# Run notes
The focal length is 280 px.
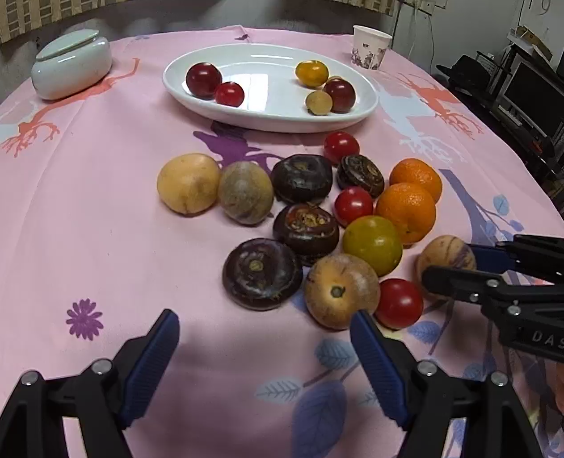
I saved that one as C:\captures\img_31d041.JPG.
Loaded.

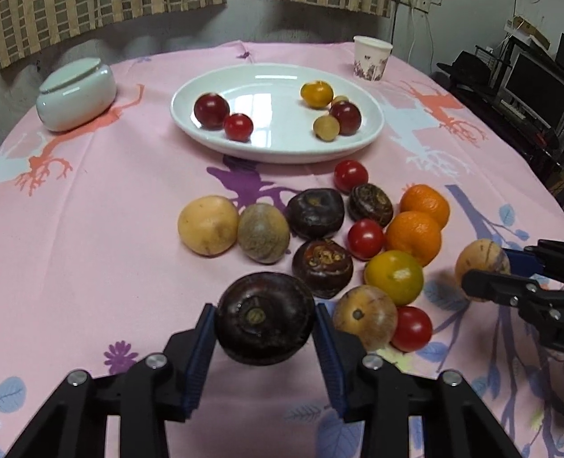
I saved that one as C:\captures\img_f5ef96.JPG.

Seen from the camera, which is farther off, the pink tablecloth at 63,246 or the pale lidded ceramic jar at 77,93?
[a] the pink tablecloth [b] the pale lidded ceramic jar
[b]

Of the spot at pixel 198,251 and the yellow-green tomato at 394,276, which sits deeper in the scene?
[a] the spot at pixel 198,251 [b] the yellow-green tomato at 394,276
[a]

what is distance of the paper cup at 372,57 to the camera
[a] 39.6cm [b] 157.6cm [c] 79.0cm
[a]

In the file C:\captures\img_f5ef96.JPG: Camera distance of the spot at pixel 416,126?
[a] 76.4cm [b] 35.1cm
[b]

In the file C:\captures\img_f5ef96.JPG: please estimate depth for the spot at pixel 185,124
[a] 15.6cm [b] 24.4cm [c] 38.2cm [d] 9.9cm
[b]

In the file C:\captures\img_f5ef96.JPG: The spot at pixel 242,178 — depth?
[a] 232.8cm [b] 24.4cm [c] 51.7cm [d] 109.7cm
[b]

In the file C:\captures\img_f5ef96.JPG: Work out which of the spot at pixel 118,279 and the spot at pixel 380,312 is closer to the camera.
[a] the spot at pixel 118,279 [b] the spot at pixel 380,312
[b]

